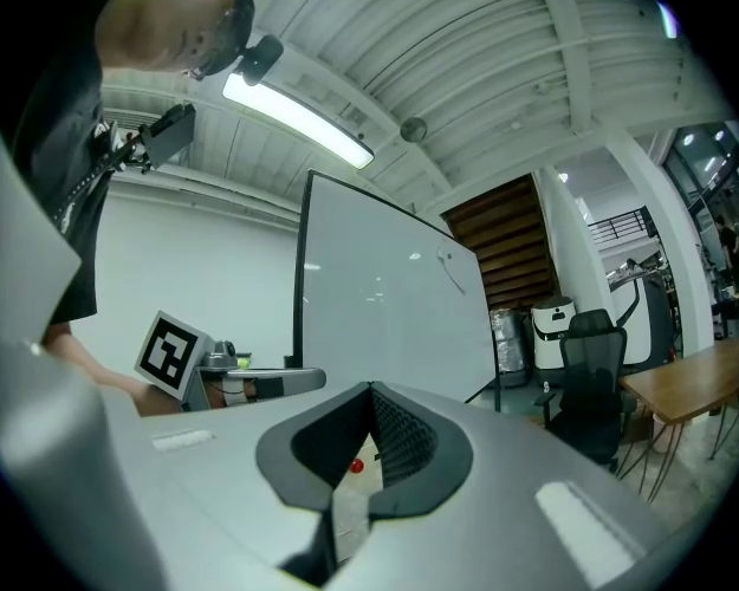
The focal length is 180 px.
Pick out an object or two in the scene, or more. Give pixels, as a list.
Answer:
- whiteboard (380, 304)

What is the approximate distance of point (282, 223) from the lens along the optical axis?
1.967 metres

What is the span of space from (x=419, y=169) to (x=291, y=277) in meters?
1.889

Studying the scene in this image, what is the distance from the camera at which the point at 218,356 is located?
13.9 centimetres

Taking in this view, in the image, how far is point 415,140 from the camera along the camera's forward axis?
1.022 meters

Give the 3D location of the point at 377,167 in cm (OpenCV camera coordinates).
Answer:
(8.5, -134.0, 163.1)

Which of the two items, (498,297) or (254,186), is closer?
(254,186)

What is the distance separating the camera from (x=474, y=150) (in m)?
1.331

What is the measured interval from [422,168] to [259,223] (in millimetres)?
1984

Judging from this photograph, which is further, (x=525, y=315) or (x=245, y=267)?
(x=525, y=315)

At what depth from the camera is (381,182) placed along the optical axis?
1837mm

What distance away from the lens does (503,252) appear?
221.4cm

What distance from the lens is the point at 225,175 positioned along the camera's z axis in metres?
1.398

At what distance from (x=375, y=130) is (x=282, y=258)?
1.665 metres

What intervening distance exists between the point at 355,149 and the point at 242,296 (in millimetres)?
1687

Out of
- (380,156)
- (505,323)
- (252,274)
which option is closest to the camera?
(380,156)

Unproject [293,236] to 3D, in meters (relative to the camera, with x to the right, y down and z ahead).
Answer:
(-0.988, -0.765, 2.173)

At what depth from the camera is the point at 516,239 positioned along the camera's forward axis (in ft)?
6.646
